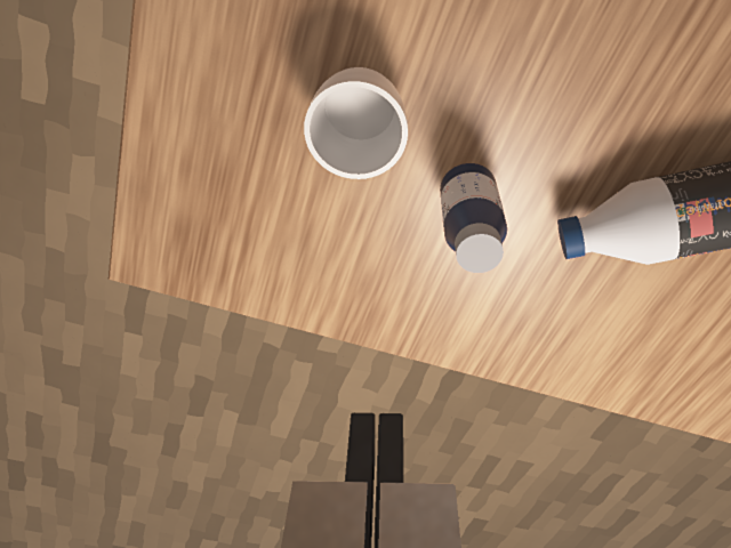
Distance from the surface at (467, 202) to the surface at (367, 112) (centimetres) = 9
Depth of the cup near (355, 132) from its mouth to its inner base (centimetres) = 4
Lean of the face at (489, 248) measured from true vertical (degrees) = 90
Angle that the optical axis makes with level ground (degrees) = 53
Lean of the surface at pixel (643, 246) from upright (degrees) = 64
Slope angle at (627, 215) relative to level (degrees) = 57
